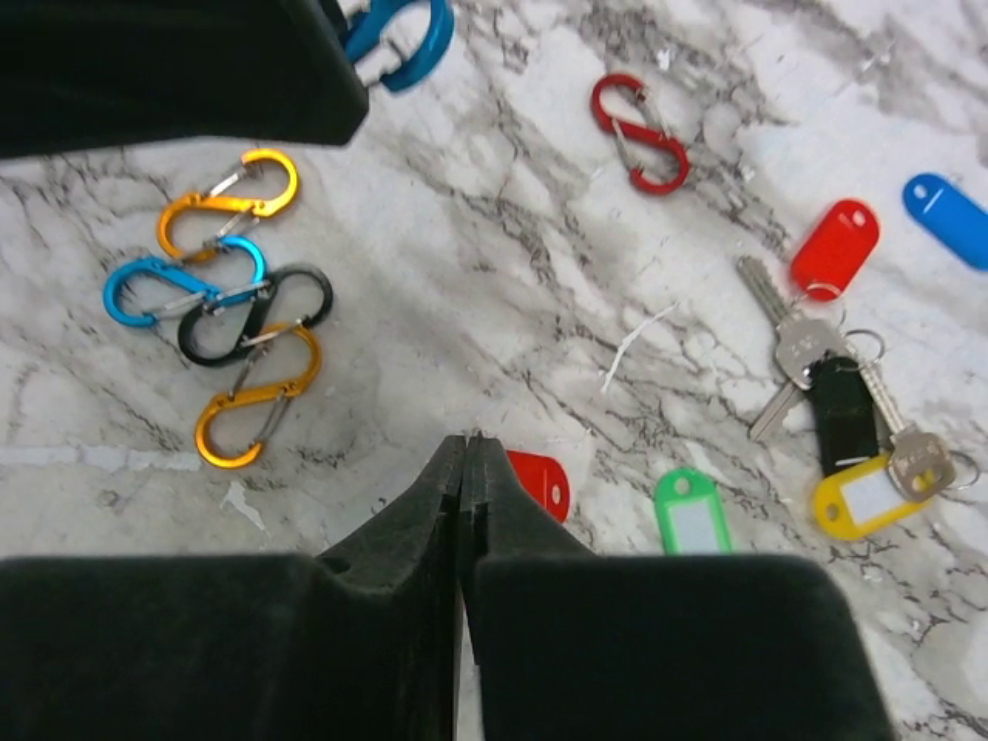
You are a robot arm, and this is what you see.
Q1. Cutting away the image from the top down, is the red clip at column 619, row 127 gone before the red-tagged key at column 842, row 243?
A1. yes

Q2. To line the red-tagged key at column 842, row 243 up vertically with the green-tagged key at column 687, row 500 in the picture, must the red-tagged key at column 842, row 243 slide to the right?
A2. no

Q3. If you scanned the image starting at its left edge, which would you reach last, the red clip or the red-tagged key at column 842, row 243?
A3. the red-tagged key

